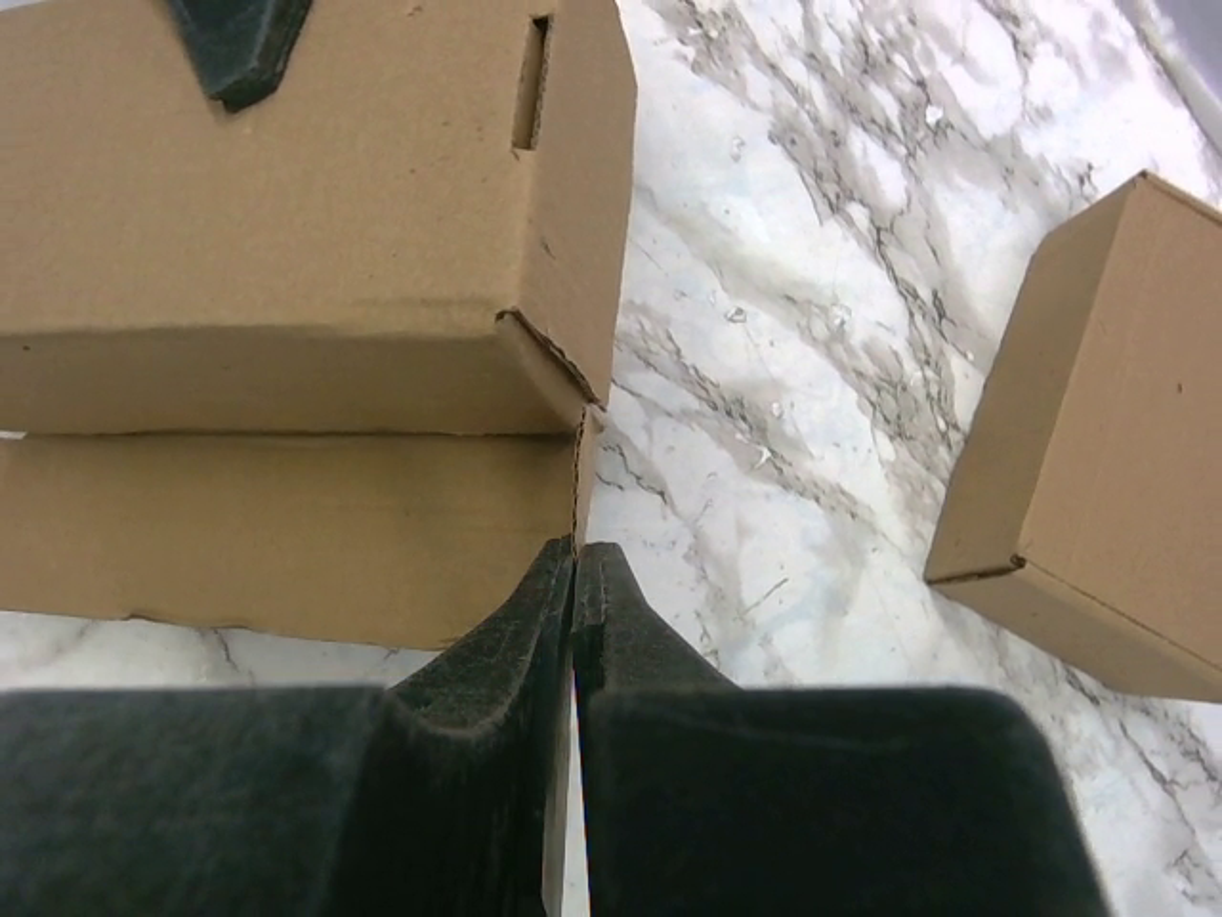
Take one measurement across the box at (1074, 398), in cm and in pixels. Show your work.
True size ≈ 18.5 cm
Endpoints: (1074, 218), (1074, 663)
Size in the image = 663 - 218 = 445 px
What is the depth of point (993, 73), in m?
0.363
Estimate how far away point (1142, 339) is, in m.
0.274
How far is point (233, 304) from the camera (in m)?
0.141
